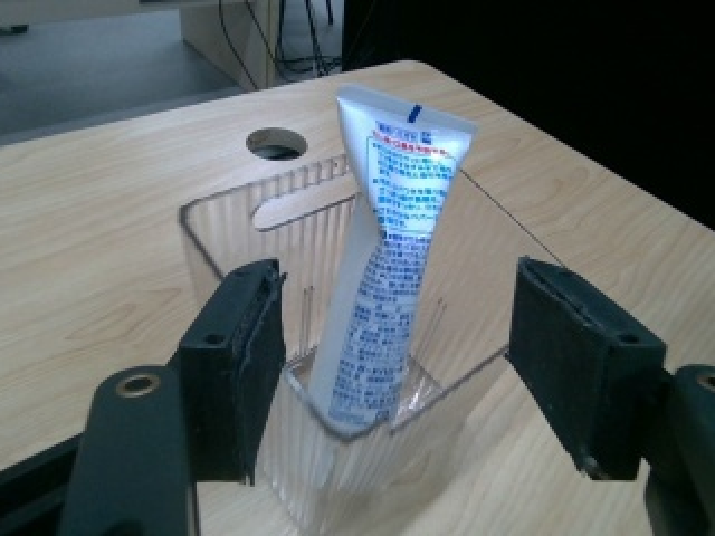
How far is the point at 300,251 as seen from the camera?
19.2 centimetres

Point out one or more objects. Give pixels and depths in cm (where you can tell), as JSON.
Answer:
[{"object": "container", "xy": [311, 219], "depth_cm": 18.5}, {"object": "tube", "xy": [389, 257]}]

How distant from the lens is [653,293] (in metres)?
0.33

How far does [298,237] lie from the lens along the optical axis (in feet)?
0.61

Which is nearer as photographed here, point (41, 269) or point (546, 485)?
point (546, 485)

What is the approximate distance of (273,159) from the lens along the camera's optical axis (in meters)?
0.38

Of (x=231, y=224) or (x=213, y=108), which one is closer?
(x=231, y=224)

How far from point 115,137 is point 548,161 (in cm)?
36.4

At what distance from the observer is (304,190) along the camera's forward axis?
17.6 centimetres

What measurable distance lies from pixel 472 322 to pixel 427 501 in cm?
8.1

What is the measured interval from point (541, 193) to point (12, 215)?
0.38 metres

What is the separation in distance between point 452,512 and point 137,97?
161.6cm

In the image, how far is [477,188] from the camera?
7.79 inches

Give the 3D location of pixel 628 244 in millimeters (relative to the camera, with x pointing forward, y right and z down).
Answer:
(370, 206, -18)

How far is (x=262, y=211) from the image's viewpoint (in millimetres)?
170

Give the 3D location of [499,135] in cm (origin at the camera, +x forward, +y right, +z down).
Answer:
(46.0, 13.4, -12.6)

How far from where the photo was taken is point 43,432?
0.21 m

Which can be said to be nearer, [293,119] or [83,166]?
[83,166]
